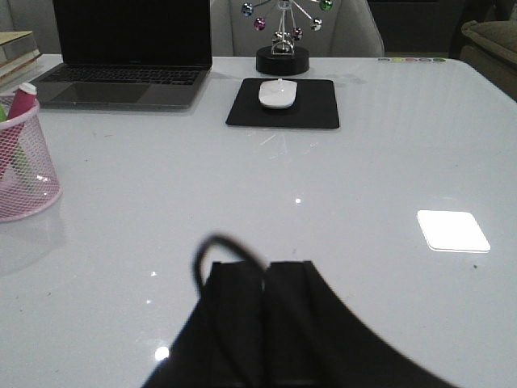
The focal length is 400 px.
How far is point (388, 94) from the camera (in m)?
0.667
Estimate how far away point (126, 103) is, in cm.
62.0
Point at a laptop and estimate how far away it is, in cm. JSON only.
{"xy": [137, 54], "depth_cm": 78.2}
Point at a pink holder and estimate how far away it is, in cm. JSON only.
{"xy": [29, 185], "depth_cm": 38.7}
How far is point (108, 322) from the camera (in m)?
0.290
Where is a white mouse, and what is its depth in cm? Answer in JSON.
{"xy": [277, 93], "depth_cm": 61.3}
